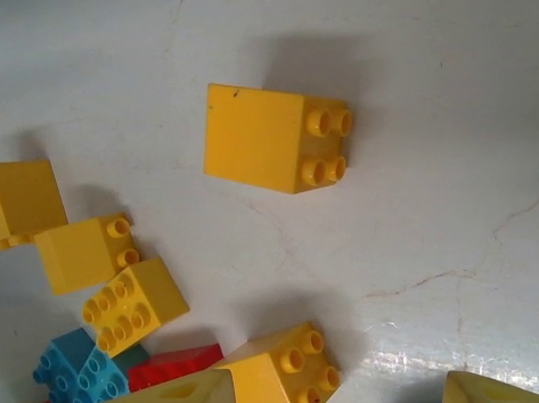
(1) If the camera swivels sideways, in which direction, left or right, does the yellow brick at (x=144, y=297) get centred before it is lost?
Solution: Left.
(2) From the viewpoint of someone looking back toward the camera, is the blue lego at (x=103, y=375) left of the yellow lego at (x=270, y=140)?
Solution: No.
(3) Measuring each object's horizontal distance from the right edge of the image, which is farther, the yellow brick at (x=144, y=297) or the yellow lego at (x=270, y=140)?
Solution: The yellow brick.
(4) Were the two exactly the same model, which would appear bigger in this gripper's view, the blue lego at (x=103, y=375) or the yellow lego at (x=270, y=140)?
Solution: The yellow lego.
